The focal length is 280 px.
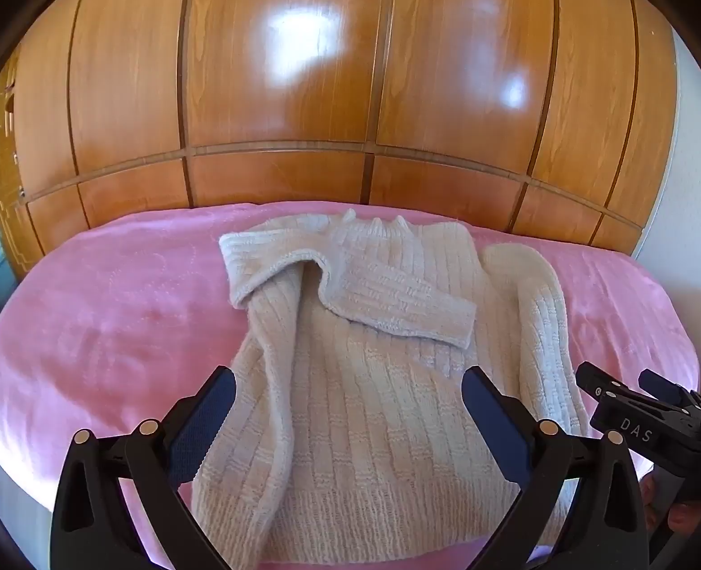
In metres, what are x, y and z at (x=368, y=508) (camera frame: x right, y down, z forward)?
(0.013, 0.163, 0.153)

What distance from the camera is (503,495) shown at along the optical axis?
0.153 metres

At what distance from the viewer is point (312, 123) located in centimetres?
46.3

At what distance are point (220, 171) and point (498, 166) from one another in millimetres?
600

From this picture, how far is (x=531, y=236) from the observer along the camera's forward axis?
1.980ft

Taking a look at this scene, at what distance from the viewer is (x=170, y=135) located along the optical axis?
1.429 ft

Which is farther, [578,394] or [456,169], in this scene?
[456,169]

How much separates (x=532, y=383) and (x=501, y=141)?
19.79 inches

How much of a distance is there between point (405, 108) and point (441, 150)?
0.115 meters

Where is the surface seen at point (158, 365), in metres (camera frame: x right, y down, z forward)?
(-0.213, 0.087, 0.243)

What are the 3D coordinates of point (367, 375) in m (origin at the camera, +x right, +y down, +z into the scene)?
(0.016, 0.083, 0.245)

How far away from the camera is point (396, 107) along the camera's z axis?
447mm

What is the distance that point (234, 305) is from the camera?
1.010 feet

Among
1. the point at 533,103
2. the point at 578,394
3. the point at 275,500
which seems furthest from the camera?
the point at 533,103

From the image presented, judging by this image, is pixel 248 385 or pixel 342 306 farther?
pixel 342 306

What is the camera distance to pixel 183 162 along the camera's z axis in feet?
1.568

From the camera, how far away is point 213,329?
29.1 centimetres

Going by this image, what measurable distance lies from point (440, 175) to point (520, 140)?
0.721ft

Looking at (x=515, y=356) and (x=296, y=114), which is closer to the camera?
(x=515, y=356)

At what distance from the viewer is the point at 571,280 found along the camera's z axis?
0.435 meters

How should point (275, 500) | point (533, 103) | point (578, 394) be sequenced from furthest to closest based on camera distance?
1. point (533, 103)
2. point (578, 394)
3. point (275, 500)

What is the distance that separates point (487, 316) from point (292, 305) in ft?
0.771

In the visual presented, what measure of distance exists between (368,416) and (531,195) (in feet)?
2.053
